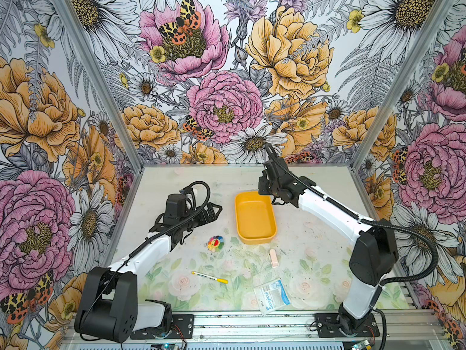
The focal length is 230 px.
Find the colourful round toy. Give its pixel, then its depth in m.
(215, 244), 0.929 m
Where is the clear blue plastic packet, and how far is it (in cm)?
(271, 295), 81.2 cm
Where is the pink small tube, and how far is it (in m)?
(273, 258), 0.881 m
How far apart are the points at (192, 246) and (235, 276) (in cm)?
21.5
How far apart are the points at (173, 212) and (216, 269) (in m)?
0.33
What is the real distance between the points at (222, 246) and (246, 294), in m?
0.20
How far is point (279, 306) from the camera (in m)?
0.79
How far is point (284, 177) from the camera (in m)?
0.67
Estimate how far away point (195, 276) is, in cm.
86.2
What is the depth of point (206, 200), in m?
0.68
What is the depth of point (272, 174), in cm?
68.9
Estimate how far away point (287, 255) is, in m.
0.92
